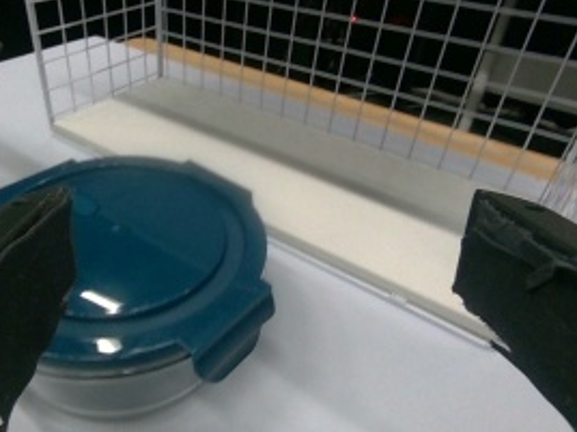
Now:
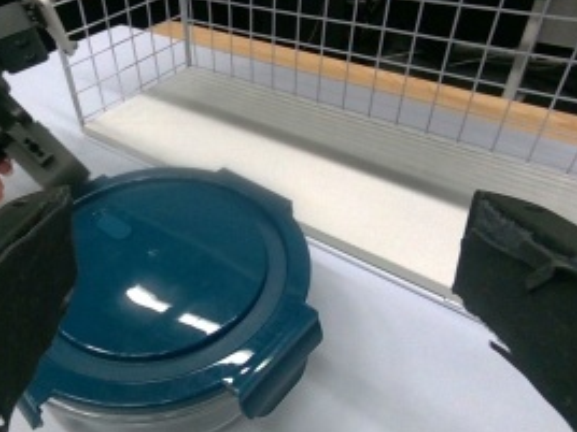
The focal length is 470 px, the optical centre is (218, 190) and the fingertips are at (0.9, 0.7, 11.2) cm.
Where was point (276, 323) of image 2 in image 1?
[232, 294]
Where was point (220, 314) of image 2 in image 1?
[180, 283]
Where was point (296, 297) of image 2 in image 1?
[251, 272]
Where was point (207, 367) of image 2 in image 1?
[165, 328]
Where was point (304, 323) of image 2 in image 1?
[258, 295]
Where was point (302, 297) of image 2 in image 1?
[257, 273]
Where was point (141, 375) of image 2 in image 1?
[99, 331]
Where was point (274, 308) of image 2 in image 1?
[231, 280]
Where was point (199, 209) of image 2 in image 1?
[163, 193]
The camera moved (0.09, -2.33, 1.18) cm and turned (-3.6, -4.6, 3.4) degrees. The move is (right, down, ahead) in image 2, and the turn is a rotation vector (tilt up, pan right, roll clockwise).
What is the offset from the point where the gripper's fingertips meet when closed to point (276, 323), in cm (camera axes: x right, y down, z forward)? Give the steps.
In image 1: (232, 294)
Lens distortion: small
Without the rotation = (232, 294) rotated by (3.6, 4.6, -3.4) degrees = (275, 262)
Disparity in y = 262 - 323 = -61 px
Pixels from centre = 262 - 190 = 72 px
Depth = (focal length × move down - pixels from centre × move ahead) / disparity = (470 × (-2.33) - 72 × 1.18) / (-61) = (-1095.1 - 84.96) / (-61) = -1180.06 / (-61) = 19.3 cm
Right of the camera = (x - centre x) × depth / focal length = (276 - 218) × 19.3 / 470 = 2.4 cm
Down from the camera = (y - centre y) × depth / focal length = (323 - 190) × 19.3 / 470 = 5.5 cm
From the fingertips = (right, down, depth) - fingertips = (2.4, 5.5, 19.3) - (0.9, 0.7, 11.2) = (1.5, 4.8, 8.1) cm
Would the fingertips close on that exact spot? no
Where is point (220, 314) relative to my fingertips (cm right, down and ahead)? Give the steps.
In image 1: (180, 283)
Lens distortion: small
Without the rotation = (180, 283) rotated by (3.6, 4.6, -3.4) degrees = (223, 253)
Disparity in y = 253 - 314 = -61 px
Pixels from centre = 253 - 190 = 63 px
Depth = (focal length × move down - pixels from centre × move ahead) / disparity = (470 × (-2.33) - 63 × 1.18) / (-61) = (-1095.1 - 74.34) / (-61) = -1169.44 / (-61) = 19.2 cm
Right of the camera = (x - centre x) × depth / focal length = (220 - 218) × 19.2 / 470 = 0.1 cm
Down from the camera = (y - centre y) × depth / focal length = (314 - 190) × 19.2 / 470 = 5.1 cm
From the fingertips = (right, down, depth) - fingertips = (0.1, 5.1, 19.2) - (0.9, 0.7, 11.2) = (-0.8, 4.4, 8.0) cm
Would the fingertips close on that exact spot? no
